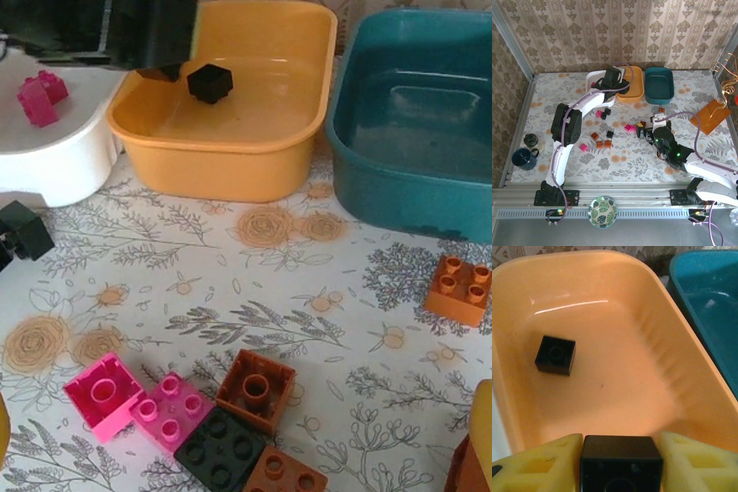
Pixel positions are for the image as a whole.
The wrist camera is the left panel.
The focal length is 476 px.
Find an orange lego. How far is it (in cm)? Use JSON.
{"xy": [458, 289], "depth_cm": 27.7}
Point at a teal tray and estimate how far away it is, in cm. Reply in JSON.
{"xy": [448, 180], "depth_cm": 27.4}
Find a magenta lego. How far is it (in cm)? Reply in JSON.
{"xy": [42, 97], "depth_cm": 45.3}
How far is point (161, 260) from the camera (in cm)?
33.4
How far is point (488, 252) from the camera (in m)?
0.32
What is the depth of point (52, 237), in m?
0.36
